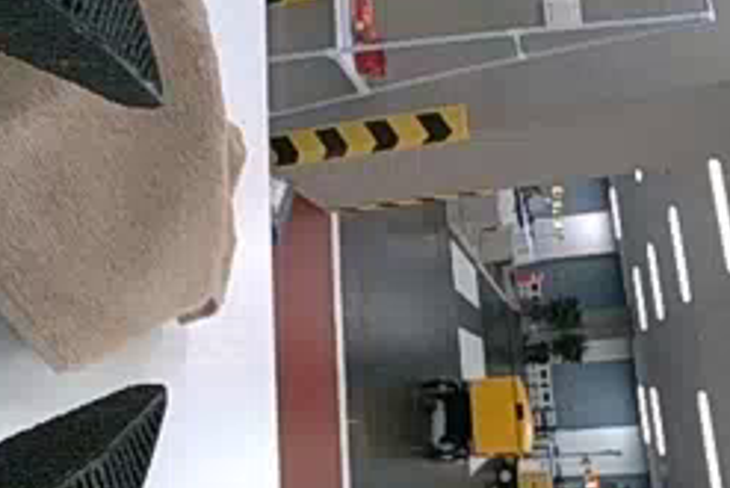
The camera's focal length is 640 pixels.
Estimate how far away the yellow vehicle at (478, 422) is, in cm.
455.9
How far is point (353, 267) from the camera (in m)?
3.503
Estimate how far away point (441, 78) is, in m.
2.144
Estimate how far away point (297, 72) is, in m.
2.382
